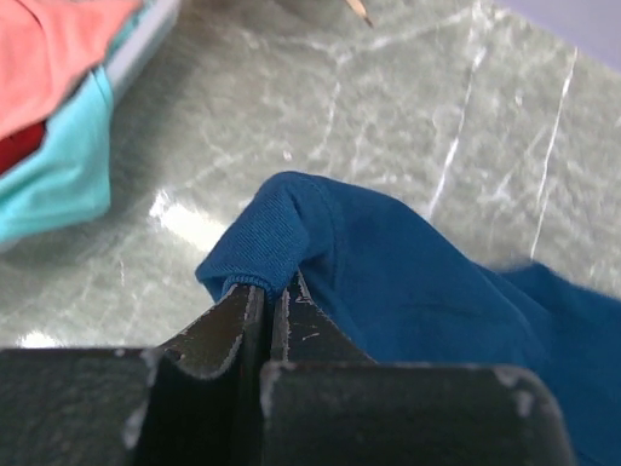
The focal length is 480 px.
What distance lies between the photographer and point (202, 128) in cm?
44.1

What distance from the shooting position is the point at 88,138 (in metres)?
0.32

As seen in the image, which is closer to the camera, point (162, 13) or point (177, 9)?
point (162, 13)

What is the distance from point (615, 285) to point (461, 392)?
1.740 feet

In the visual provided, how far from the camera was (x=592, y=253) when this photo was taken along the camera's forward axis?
47.7cm

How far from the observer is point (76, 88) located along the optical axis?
0.33 meters

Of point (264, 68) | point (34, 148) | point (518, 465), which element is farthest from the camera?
point (264, 68)

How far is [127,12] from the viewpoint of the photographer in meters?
0.37

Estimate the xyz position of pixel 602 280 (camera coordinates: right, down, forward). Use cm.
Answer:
(28.7, 4.6, 47.3)

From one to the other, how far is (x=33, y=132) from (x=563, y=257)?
47.5 centimetres

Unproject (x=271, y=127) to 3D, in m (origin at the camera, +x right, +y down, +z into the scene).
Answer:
(-0.037, -0.101, 0.451)

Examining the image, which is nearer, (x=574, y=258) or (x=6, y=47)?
(x=6, y=47)

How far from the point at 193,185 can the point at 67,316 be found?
0.16 meters

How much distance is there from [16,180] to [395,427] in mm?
330

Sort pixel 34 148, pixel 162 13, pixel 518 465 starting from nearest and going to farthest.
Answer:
pixel 518 465 → pixel 34 148 → pixel 162 13

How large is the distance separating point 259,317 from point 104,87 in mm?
287

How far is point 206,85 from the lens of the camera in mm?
448

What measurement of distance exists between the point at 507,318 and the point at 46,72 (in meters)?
0.38

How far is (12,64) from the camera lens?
0.31m

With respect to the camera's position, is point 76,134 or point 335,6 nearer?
point 76,134

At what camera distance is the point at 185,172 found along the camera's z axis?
0.43 metres

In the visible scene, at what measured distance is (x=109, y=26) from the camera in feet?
1.16

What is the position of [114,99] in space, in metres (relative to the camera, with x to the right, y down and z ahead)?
(-0.171, -0.116, 0.403)
